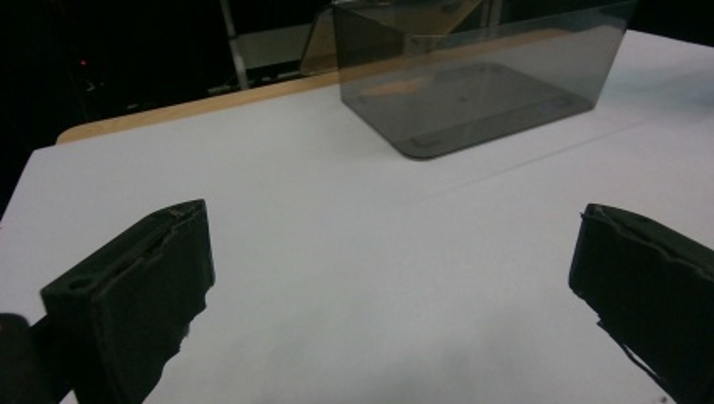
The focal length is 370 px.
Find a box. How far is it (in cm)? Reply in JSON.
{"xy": [467, 71], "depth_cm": 26.9}
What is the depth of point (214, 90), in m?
1.648
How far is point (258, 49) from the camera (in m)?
1.644
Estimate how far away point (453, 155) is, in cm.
31.0
